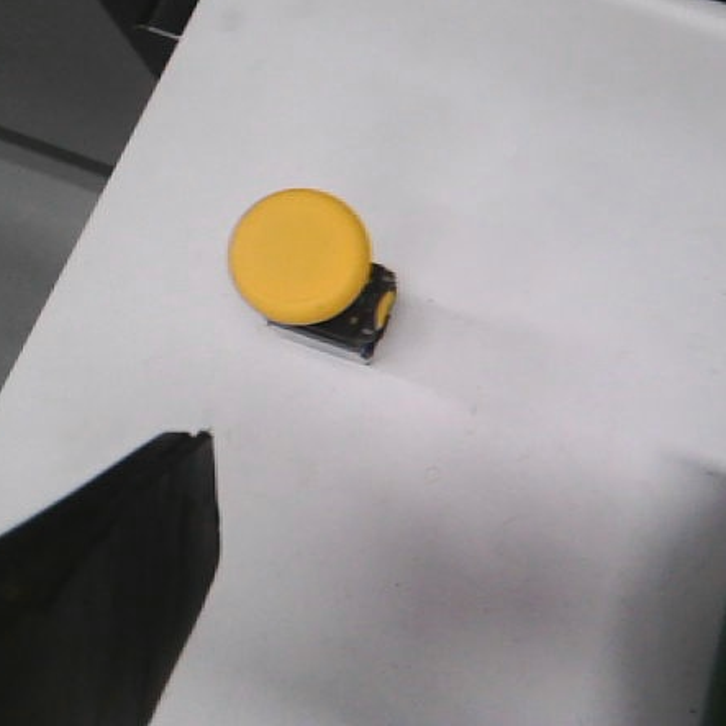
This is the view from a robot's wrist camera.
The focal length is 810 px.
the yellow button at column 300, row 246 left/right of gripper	left
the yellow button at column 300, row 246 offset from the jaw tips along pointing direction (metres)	0.107
